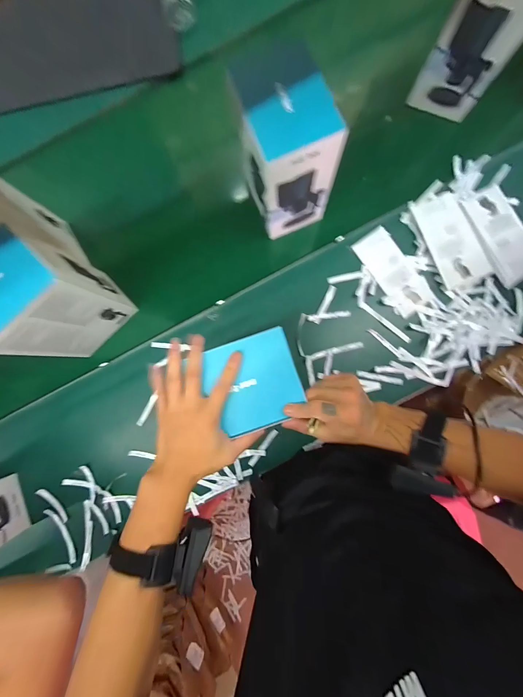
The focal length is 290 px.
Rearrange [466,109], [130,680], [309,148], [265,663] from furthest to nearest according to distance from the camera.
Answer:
1. [466,109]
2. [309,148]
3. [265,663]
4. [130,680]

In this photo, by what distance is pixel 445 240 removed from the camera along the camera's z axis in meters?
0.551

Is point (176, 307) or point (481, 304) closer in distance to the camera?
point (481, 304)

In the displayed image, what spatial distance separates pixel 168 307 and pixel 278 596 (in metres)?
0.657

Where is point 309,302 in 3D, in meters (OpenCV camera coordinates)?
(0.101, -0.096, 0.594)

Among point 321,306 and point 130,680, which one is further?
point 321,306

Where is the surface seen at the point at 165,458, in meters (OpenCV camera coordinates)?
(-0.109, 0.125, 0.323)

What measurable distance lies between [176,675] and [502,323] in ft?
4.593

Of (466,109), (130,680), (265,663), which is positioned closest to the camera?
(130,680)

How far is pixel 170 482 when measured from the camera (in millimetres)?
311

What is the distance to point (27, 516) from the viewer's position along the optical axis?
1.944 feet

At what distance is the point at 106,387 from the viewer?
2.123 feet

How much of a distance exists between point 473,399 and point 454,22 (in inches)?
35.37

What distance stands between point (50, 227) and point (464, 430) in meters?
0.744

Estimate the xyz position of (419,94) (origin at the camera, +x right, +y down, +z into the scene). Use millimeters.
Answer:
(311, -499, 559)

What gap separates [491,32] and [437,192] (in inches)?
8.68

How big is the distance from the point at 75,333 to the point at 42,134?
552 mm

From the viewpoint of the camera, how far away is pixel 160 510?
300mm

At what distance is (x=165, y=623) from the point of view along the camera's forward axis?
1040 millimetres

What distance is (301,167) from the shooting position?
408mm

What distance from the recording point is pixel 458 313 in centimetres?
56.1

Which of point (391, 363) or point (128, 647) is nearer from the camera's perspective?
point (128, 647)

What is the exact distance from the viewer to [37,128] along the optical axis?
26.64 inches
